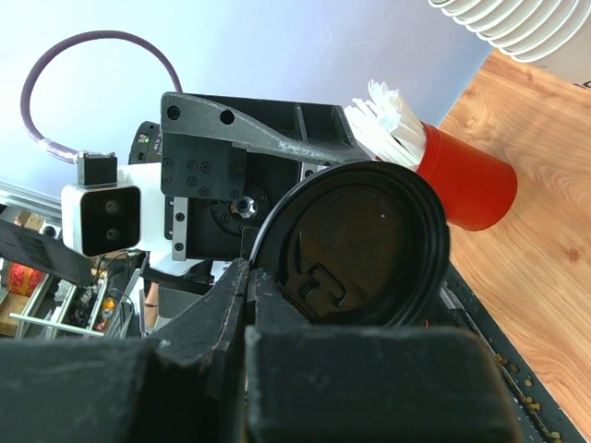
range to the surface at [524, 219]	51.0 centimetres
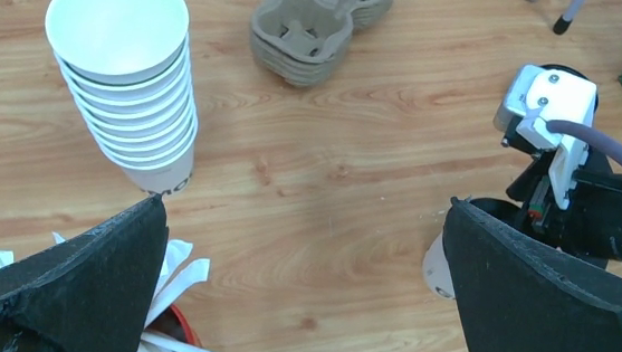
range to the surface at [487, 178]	58.5 centimetres
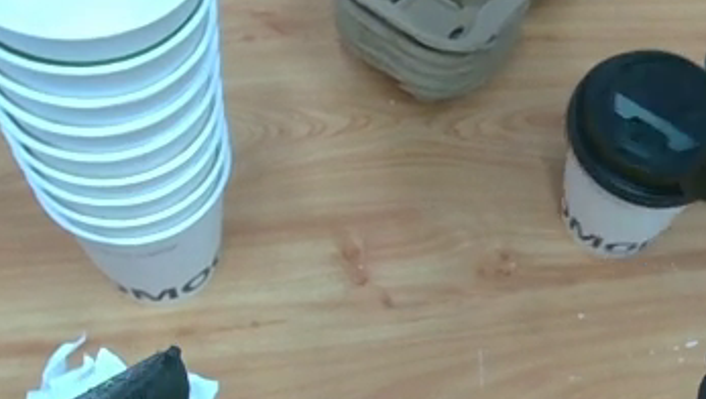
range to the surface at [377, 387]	48.7 centimetres
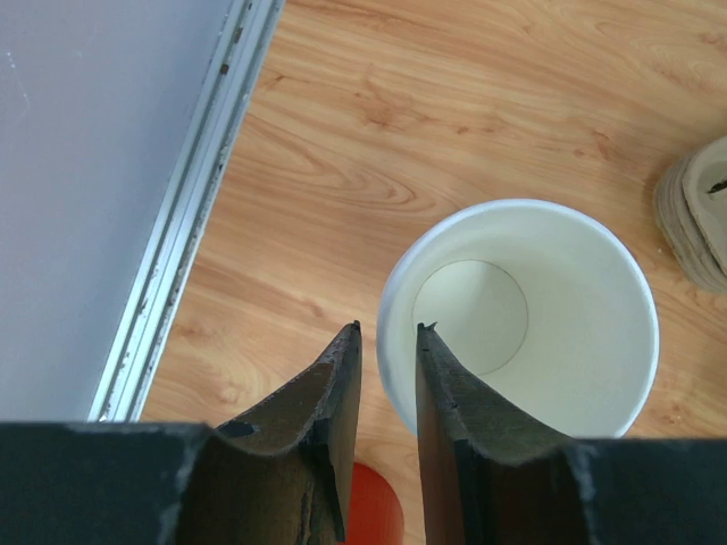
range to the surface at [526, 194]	39.3 centimetres
